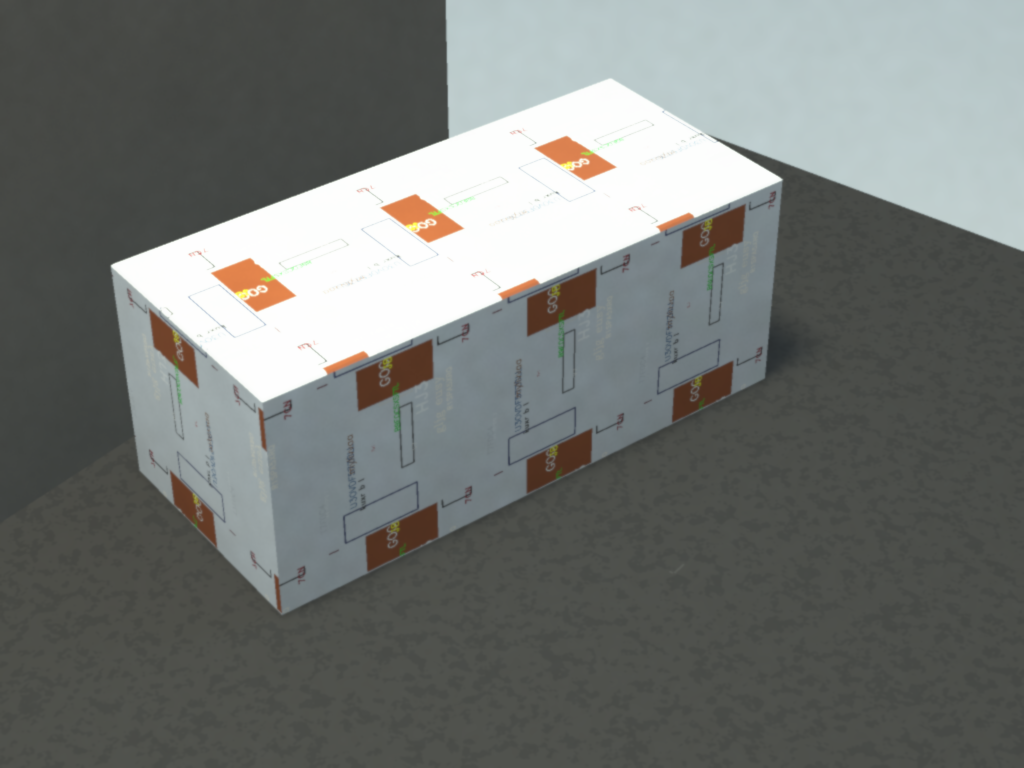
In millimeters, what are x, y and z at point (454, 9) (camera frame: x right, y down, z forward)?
(-80, -520, 2822)

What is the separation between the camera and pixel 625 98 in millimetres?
821

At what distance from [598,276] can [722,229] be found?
0.06 meters

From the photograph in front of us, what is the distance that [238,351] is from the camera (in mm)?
680

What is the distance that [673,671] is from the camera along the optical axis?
0.69 metres

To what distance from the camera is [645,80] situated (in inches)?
104.48

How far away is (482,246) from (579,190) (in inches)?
2.09

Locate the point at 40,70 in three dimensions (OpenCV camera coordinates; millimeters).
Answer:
(-201, -134, 869)

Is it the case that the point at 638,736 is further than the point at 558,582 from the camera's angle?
No

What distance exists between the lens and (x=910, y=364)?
2.740 ft

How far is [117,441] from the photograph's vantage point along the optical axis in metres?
1.00

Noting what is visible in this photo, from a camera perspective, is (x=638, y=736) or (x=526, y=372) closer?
(x=638, y=736)

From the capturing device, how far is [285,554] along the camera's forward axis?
0.70 metres

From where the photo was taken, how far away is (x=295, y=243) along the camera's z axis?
2.407 feet

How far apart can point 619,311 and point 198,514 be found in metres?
0.17

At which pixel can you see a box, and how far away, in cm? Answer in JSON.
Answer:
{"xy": [444, 333], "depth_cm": 69.6}

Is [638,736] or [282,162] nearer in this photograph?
[638,736]

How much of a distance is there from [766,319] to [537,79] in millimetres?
1887
